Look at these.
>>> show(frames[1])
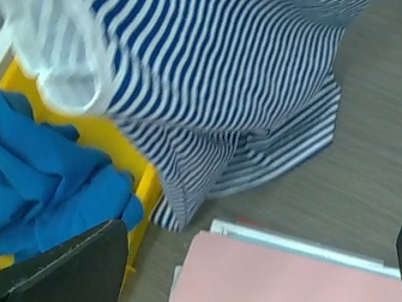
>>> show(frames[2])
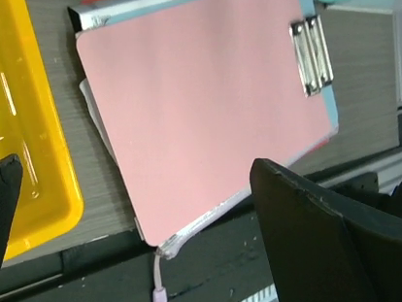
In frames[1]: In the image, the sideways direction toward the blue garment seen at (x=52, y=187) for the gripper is left.
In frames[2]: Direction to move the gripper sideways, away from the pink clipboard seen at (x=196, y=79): left.
